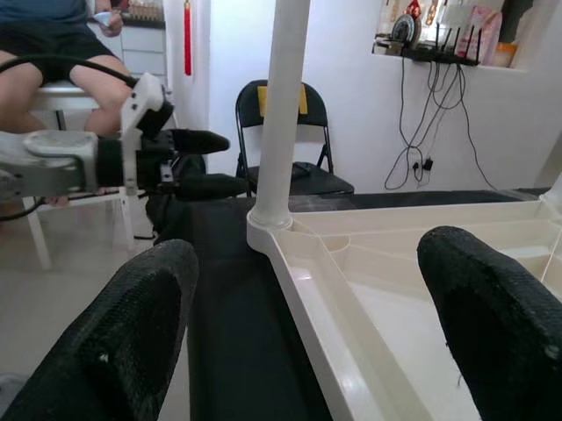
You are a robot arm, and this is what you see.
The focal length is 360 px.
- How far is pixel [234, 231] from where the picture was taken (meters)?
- The depth is 0.495 meters.
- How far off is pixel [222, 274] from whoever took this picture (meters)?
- I'd say 0.412 meters.
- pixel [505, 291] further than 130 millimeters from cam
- no
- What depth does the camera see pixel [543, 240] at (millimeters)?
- Its depth is about 509 millimeters.
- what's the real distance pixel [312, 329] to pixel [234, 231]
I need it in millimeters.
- The distance is about 229 millimeters.
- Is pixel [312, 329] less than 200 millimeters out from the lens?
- no
